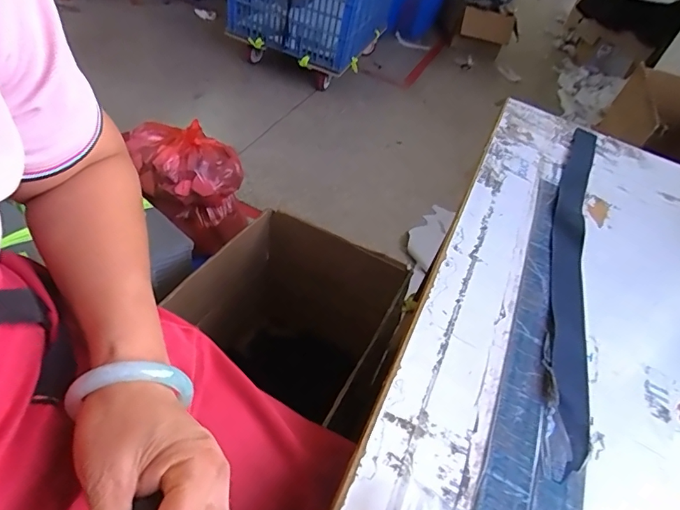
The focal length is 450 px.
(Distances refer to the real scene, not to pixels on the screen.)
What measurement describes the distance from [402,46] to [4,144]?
2.755m

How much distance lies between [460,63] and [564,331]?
98.39 inches

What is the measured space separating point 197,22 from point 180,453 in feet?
8.612

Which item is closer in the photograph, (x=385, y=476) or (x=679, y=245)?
(x=385, y=476)

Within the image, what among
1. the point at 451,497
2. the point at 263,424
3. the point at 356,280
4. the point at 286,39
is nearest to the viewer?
the point at 451,497

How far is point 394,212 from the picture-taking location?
1737 millimetres

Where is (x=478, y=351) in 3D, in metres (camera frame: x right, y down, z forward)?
(0.130, 0.090, 0.420)

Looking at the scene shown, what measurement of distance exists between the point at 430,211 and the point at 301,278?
86.4cm

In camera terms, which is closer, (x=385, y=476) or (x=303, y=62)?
(x=385, y=476)

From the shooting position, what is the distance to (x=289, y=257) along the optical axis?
1.064 m

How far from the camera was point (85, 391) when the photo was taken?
0.253 metres

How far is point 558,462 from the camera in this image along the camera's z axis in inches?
14.19

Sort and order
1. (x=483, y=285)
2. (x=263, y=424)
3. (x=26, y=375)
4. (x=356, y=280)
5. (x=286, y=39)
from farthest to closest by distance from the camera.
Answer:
1. (x=286, y=39)
2. (x=356, y=280)
3. (x=483, y=285)
4. (x=263, y=424)
5. (x=26, y=375)

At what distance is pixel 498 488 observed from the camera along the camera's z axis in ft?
1.109

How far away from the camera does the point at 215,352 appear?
1.383ft

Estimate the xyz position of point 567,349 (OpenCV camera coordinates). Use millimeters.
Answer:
(226, 93, 447)

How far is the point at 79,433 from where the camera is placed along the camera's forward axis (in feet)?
0.763

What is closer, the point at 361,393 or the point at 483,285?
the point at 483,285

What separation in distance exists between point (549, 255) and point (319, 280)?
60.3 centimetres

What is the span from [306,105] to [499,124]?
1.462 metres

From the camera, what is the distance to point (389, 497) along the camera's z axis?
0.321m

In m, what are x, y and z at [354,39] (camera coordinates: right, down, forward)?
(0.061, -0.942, 1.972)

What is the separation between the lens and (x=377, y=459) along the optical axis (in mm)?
336
